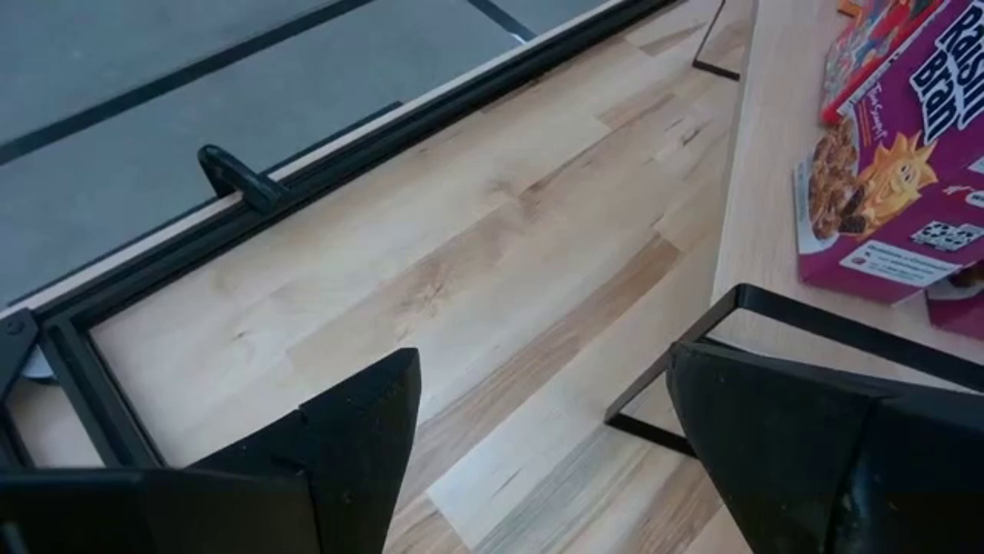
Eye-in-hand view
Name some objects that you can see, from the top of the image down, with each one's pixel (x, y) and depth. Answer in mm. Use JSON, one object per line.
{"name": "red snack box", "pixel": [881, 28], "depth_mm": 253}
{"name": "light wooden shelf", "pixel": [777, 126], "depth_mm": 275}
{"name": "purple cereal box", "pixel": [889, 200], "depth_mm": 182}
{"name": "black metal bracket", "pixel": [19, 331], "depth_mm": 286}
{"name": "black metal bracket", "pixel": [863, 337], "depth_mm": 179}
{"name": "black metal bracket", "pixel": [116, 430], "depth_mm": 274}

